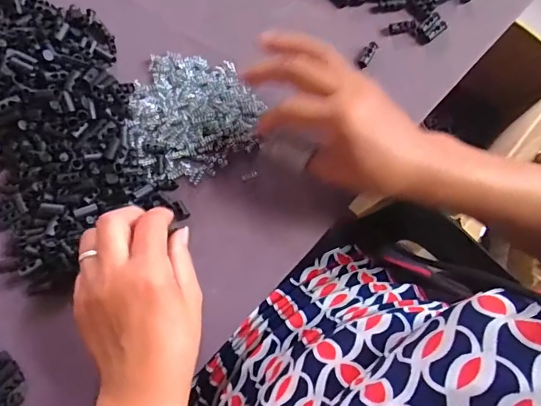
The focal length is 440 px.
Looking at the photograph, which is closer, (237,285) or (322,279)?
(237,285)

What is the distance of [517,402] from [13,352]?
340mm

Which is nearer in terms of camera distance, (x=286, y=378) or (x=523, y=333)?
(x=523, y=333)

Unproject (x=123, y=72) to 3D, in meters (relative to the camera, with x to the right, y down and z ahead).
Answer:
(-0.130, -0.115, 0.390)

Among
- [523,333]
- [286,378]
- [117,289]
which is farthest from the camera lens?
[286,378]

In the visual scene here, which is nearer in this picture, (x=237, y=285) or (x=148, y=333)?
(x=148, y=333)

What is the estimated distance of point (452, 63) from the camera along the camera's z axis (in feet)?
1.360

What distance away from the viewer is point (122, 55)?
1.300 ft

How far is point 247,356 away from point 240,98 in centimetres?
22.1

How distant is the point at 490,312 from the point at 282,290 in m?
0.211

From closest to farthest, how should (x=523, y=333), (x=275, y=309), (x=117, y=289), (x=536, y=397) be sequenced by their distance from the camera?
(x=536, y=397) < (x=523, y=333) < (x=117, y=289) < (x=275, y=309)

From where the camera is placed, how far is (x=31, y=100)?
354mm

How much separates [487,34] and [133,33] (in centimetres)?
33.3

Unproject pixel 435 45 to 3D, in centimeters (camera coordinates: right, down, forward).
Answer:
(15.5, -14.7, 41.3)

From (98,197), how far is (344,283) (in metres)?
0.226

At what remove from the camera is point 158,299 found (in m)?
0.273

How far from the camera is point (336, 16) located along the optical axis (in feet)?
1.350

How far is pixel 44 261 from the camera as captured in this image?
347 mm

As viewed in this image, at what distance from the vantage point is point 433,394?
0.710 feet

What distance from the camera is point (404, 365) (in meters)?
0.241

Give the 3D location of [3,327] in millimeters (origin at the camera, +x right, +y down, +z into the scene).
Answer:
(-207, 96, 342)

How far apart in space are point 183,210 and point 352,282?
16.6 cm

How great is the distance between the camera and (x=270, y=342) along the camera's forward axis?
37.2 cm
